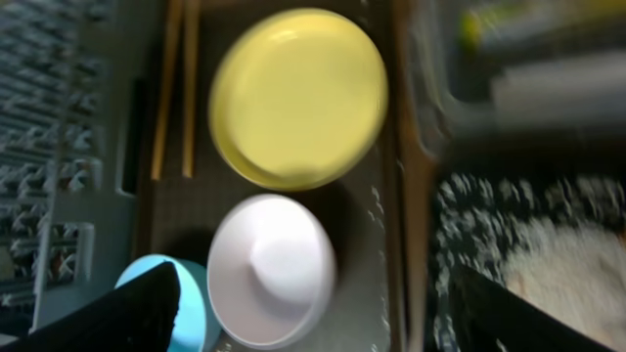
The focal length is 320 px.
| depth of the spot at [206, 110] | 371 millimeters |
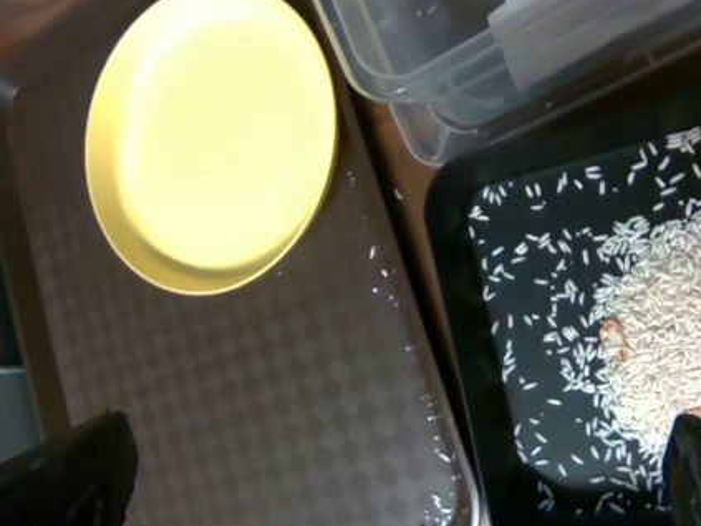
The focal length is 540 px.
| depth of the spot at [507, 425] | 262 millimeters |
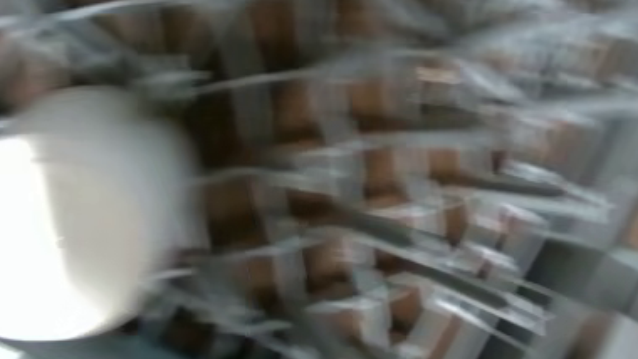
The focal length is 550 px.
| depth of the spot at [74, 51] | 228 millimeters |
